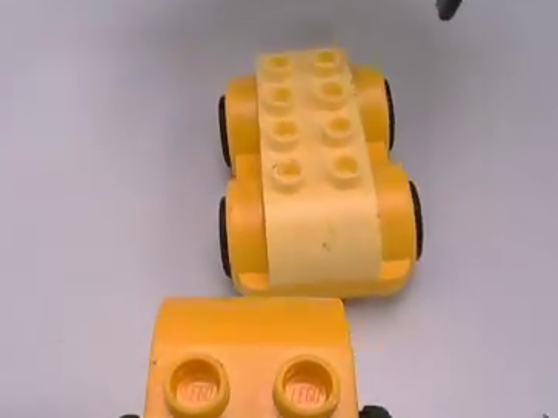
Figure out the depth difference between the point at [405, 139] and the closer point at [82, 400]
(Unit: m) About 0.055 meters.
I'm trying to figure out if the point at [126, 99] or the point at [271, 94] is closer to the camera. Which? The point at [271, 94].
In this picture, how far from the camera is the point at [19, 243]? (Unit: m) About 0.216 meters.
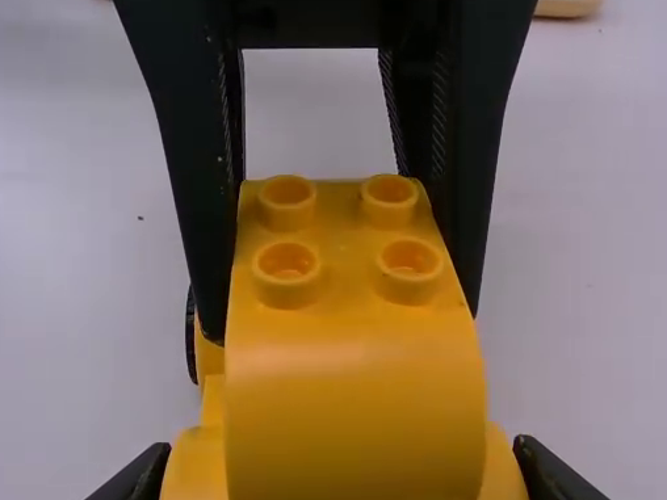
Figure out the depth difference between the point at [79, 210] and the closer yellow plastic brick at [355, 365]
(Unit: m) About 0.112 meters.
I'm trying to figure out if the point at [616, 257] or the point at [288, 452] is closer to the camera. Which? The point at [288, 452].
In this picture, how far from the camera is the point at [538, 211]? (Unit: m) About 0.186 meters.
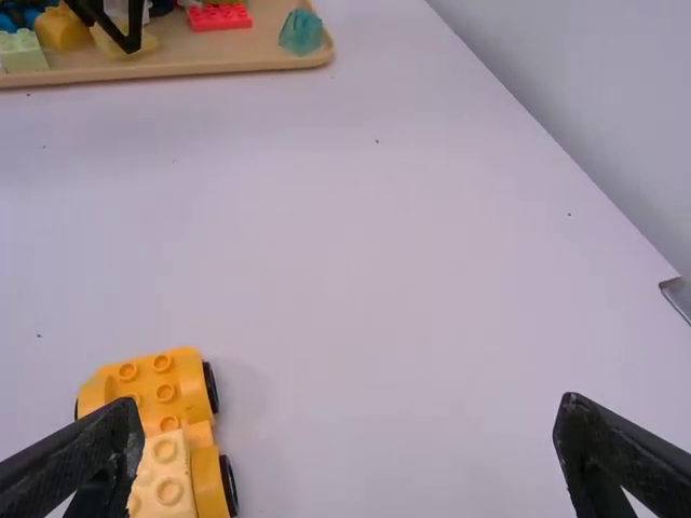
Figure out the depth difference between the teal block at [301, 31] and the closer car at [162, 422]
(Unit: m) About 0.234 meters.
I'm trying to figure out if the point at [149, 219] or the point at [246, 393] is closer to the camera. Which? The point at [246, 393].
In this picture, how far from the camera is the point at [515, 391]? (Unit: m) About 0.251 meters.
